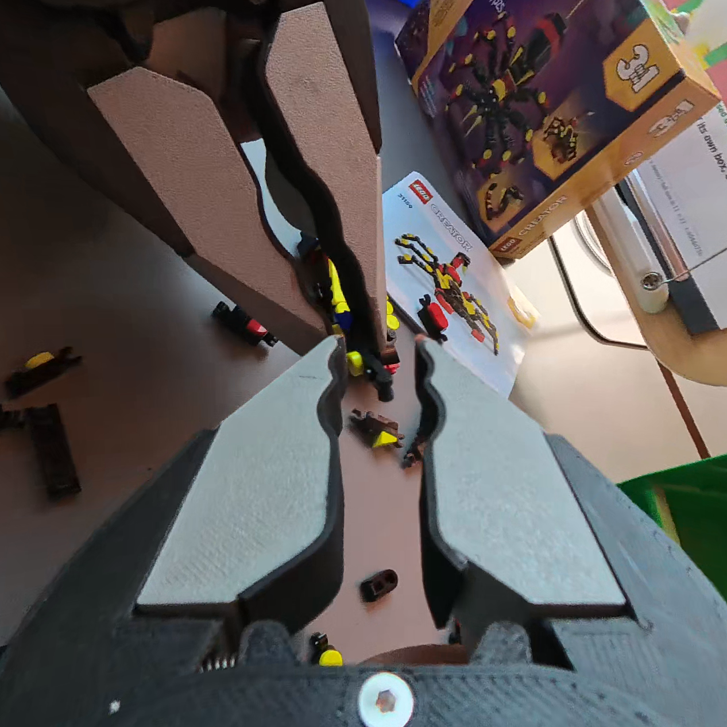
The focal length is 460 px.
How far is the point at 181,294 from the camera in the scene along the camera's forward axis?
191 millimetres

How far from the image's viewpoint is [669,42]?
0.736 feet

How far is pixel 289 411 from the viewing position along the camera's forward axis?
0.330 ft

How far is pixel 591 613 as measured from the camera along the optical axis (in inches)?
2.37

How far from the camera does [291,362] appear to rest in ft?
0.67

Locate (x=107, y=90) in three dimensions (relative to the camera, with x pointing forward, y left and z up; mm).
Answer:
(111, 58, 62)

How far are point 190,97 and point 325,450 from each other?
0.308ft

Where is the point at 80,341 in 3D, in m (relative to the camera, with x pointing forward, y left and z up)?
(0.164, 0.097, 0.007)

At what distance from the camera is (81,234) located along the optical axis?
18.0 centimetres

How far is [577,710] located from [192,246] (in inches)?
4.91

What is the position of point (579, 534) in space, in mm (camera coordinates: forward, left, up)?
(71, -35, -28)

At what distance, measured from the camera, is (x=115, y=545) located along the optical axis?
0.234 ft

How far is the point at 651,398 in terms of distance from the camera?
0.37 metres

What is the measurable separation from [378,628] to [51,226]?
0.19m

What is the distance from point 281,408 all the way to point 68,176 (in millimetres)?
152

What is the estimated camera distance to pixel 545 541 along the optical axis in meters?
0.07

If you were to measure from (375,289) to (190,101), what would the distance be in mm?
70
